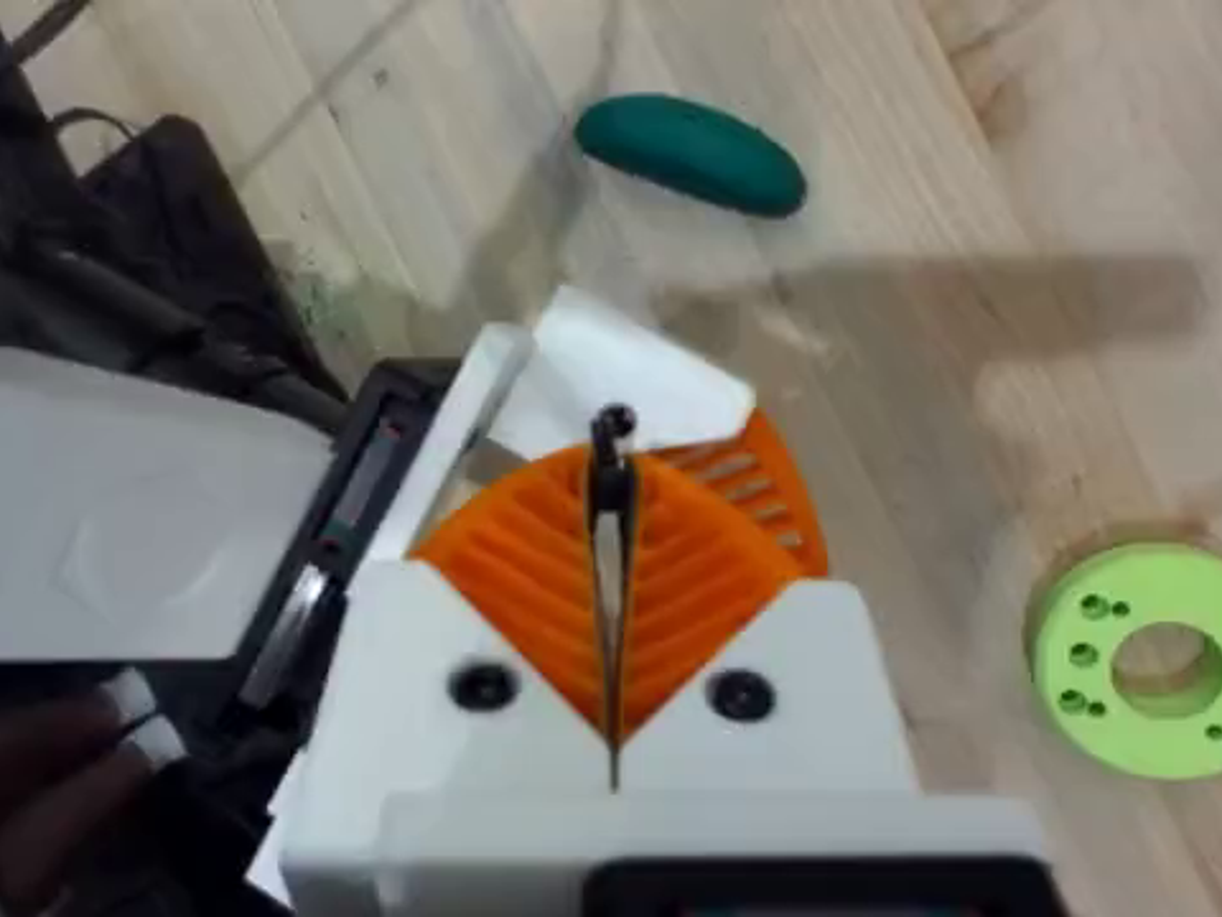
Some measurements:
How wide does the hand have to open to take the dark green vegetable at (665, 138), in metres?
approx. 0.031 metres
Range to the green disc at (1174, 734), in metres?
approx. 0.342 metres
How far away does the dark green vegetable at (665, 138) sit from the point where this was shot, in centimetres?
approx. 34.1 centimetres
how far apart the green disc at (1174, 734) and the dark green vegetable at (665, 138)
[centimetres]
approx. 28.8 centimetres
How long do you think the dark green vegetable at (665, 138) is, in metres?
approx. 0.087 metres
